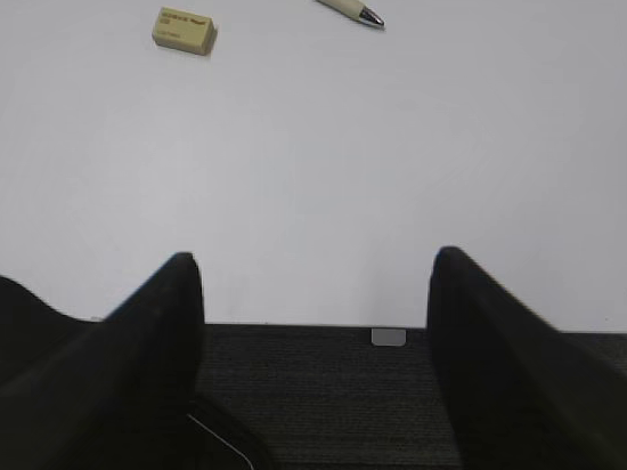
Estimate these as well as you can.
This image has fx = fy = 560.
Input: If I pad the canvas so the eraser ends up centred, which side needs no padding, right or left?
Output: Right
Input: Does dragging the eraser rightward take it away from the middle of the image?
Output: No
